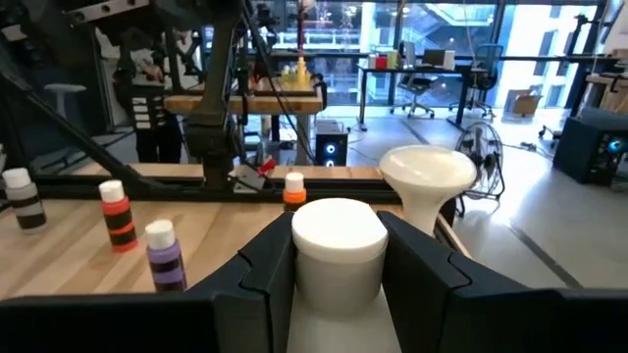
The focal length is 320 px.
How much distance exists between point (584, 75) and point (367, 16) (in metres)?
2.426

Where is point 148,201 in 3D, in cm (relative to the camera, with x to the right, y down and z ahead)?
(-30.4, 5.2, 58.9)

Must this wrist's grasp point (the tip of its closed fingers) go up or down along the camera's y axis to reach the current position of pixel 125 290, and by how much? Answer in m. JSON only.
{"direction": "down", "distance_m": 0.123}

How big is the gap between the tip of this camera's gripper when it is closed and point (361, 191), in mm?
503

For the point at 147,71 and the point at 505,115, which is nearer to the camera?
the point at 147,71

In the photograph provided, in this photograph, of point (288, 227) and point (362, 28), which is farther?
point (362, 28)

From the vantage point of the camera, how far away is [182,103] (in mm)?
1512

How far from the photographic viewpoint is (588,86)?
3.070 m

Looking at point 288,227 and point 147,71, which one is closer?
point 288,227

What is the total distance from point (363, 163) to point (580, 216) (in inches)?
64.42

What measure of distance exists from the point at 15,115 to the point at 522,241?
7.535 ft

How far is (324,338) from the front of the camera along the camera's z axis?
0.263 feet

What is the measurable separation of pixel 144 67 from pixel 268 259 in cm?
190.5

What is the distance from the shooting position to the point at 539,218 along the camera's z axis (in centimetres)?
215.7

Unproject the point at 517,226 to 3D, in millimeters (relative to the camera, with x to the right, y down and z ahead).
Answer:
(1332, 347, 2052)

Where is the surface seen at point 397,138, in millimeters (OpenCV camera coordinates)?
(982, -402, 3666)

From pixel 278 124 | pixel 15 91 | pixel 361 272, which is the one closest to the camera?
pixel 361 272

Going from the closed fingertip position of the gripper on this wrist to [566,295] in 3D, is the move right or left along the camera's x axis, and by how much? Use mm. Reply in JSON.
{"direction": "right", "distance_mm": 20}

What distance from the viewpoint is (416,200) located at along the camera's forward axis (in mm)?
316

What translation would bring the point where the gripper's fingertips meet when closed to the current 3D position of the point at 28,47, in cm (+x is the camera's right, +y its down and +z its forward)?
(-23.4, -11.8, 14.0)

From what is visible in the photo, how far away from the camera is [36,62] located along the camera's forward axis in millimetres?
257

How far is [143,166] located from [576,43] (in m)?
4.666

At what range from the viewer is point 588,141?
100.89 inches

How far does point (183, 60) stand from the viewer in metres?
1.671

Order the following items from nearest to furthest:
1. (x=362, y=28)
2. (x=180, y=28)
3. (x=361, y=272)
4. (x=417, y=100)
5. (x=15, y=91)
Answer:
(x=361, y=272), (x=180, y=28), (x=15, y=91), (x=362, y=28), (x=417, y=100)

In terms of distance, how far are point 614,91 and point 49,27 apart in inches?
147.74

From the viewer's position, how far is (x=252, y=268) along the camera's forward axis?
0.067 m
